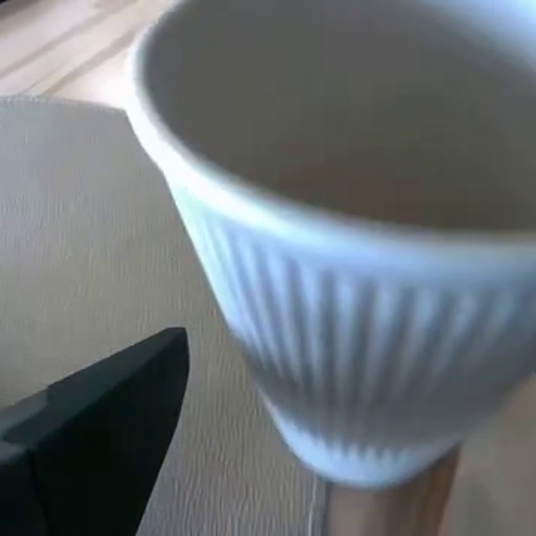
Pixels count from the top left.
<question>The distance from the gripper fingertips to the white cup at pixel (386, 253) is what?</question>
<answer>roughly 2.4 in</answer>
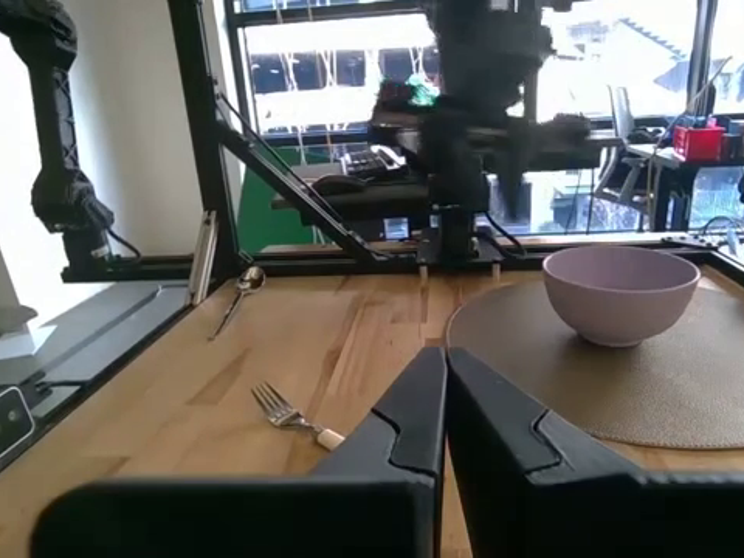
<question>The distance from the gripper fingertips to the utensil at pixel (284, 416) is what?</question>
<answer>roughly 13.3 in</answer>
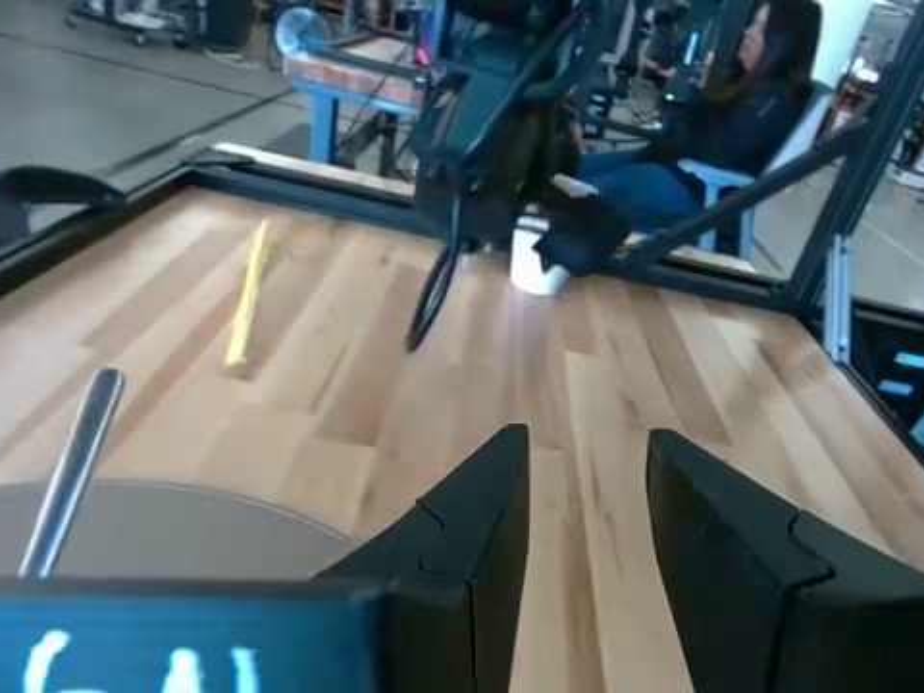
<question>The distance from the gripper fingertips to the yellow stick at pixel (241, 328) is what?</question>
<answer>roughly 17.4 in</answer>
